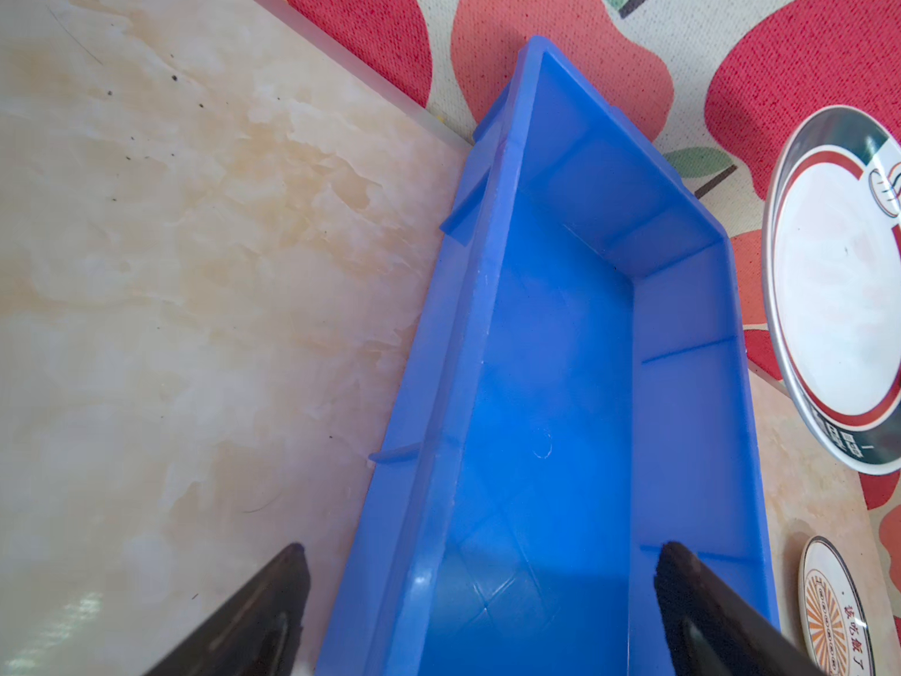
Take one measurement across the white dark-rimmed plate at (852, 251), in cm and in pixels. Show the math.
Real size ~ 18.2 cm
Edge pixels: (835, 106), (876, 473)
Size in the image = sqrt((876 - 835)**2 + (473 - 106)**2) = 369 px
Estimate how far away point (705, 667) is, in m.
0.079
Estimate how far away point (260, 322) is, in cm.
20.0
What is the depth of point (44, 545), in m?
0.139
